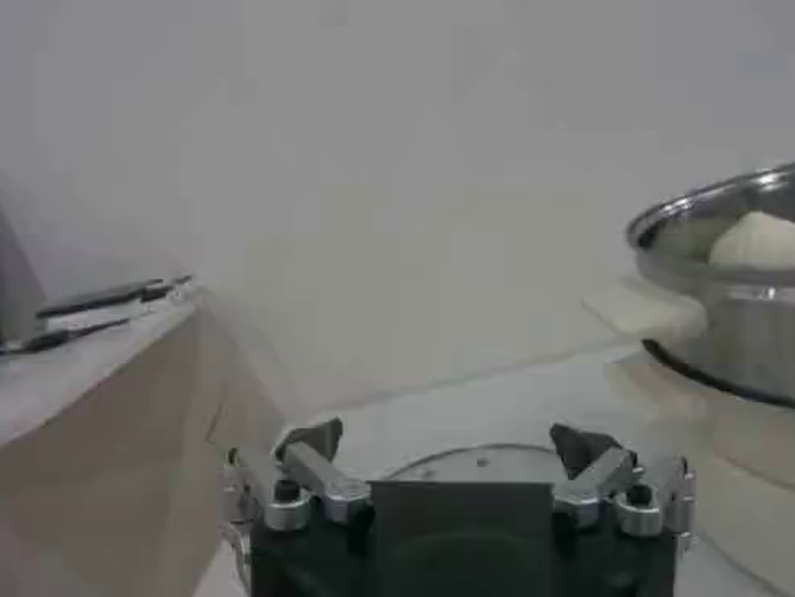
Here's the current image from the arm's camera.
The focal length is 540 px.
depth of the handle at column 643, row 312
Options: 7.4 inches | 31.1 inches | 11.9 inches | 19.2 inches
11.9 inches
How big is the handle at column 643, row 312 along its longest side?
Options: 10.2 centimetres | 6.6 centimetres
6.6 centimetres
